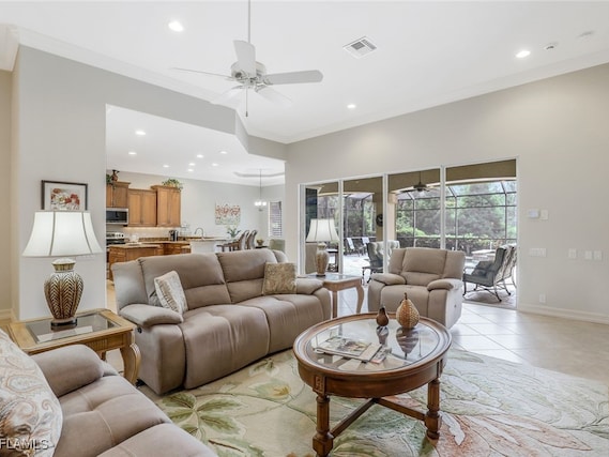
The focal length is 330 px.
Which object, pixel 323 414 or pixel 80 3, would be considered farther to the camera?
pixel 80 3

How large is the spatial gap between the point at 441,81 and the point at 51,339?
5.27 m

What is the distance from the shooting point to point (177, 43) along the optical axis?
12.5 feet

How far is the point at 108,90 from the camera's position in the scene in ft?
13.9

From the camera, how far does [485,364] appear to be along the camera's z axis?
2892mm

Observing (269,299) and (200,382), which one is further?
(269,299)

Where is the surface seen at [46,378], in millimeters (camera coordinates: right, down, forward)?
(-1187, 691, 1559)

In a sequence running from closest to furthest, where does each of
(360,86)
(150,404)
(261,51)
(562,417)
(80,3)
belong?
(150,404) < (562,417) < (80,3) < (261,51) < (360,86)

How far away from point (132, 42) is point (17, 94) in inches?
54.1

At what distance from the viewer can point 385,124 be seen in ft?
19.9

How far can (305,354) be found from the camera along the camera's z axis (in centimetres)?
197

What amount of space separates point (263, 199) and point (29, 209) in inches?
348

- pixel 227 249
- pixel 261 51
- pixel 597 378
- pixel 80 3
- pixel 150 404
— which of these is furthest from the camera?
pixel 227 249

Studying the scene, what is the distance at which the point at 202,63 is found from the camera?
428cm

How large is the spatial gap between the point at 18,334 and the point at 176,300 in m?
1.03

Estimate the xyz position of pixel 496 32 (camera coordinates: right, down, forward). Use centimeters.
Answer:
(211, -216, 353)

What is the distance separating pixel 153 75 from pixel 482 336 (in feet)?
17.5

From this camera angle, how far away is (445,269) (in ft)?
13.6

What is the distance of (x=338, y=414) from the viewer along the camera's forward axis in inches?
85.7

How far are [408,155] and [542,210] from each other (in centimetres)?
224

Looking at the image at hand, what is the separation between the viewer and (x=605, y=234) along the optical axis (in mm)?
3948

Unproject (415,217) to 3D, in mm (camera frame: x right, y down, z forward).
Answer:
(2031, -194, 5891)

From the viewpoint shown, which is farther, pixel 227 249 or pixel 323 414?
pixel 227 249
